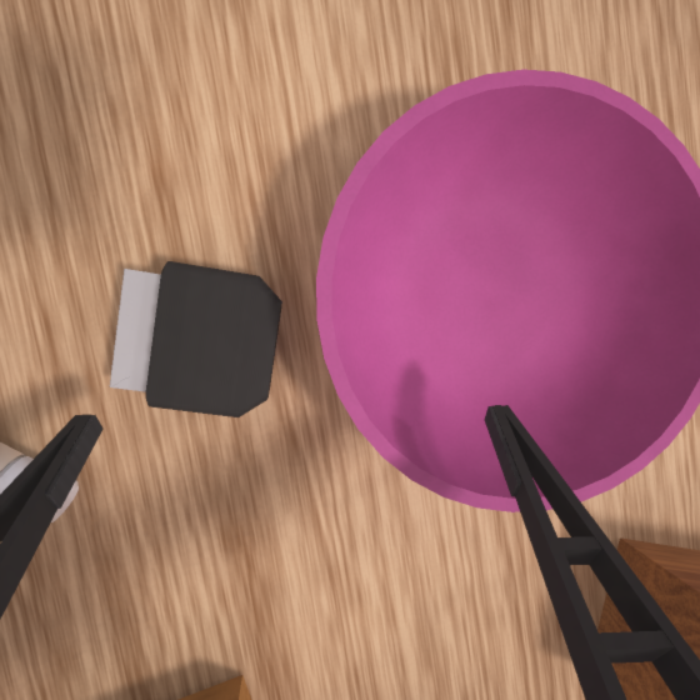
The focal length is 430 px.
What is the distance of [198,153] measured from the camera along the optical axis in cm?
10.3

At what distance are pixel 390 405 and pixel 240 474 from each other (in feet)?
0.14

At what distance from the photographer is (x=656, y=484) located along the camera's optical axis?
4.88 inches

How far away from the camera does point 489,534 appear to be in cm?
11.9

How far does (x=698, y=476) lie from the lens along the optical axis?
4.94 inches

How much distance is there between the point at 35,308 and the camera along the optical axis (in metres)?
0.10

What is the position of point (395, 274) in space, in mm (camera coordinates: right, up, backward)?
(11, 19, -105)

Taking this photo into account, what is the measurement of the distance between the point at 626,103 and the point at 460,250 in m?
0.04

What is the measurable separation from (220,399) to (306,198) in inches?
2.12

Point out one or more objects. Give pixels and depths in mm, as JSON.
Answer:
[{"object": "bowl", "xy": [516, 284], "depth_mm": 111}, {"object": "plug", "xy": [196, 339], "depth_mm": 97}]

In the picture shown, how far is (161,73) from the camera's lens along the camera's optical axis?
0.331 feet

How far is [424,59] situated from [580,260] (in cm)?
6.5

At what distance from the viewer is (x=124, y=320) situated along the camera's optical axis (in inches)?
3.82

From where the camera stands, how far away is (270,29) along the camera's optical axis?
0.338 feet

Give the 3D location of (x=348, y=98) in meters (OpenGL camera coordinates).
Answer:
(0.000, 0.063, -0.106)
